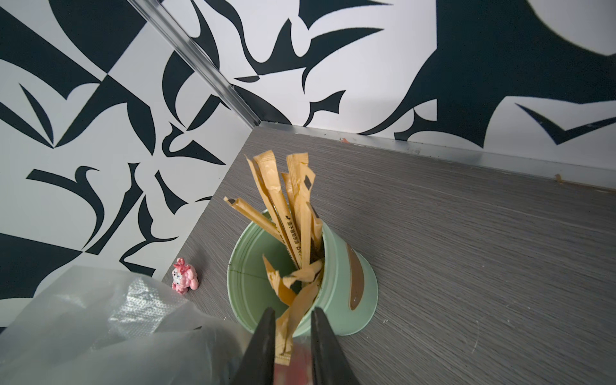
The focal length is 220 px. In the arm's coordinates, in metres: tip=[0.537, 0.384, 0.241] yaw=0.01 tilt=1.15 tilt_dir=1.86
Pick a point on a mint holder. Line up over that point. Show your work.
Mint holder: pixel (337, 266)
Going straight down, the gripper lands at: (395, 341)
Error right in the picture ~ -0.009 m
Error up in the picture ~ 0.042 m
Picture right, in the arm's axes = (cos(yaw), sin(yaw)) = (cos(0.01), sin(0.01)) = (1.000, 0.010)
Picture up, in the arm's axes = (-sin(yaw), cos(yaw)) = (-0.010, 1.000)
Move = error right * picture right + error up * picture up = -0.009 * (1.000, 0.010) + 0.042 * (-0.010, 1.000) = (-0.009, 0.042) m
New position = tip + move = (0.537, 0.384) + (-0.009, 0.042) = (0.528, 0.426) m
Distance to move = sqrt((-0.009)**2 + 0.042**2) = 0.043 m
Lined up already (within 0.02 m)? 0.043 >= 0.02, so no
